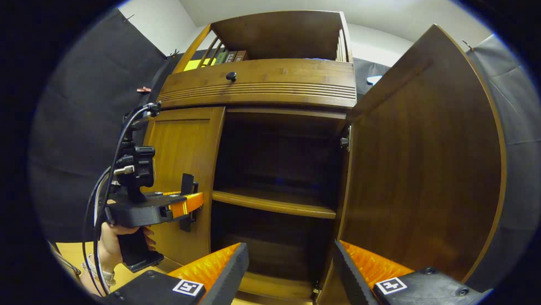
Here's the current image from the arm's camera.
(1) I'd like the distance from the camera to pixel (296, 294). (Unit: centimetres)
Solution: around 30.9 cm
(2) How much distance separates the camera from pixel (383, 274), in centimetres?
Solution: around 6.3 cm
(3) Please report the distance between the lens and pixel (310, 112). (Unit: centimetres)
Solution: around 35.2 cm
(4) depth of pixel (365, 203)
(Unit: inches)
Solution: around 7.7 in
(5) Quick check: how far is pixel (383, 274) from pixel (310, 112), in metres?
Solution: around 0.339 m
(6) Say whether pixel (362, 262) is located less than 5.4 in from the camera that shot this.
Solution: yes
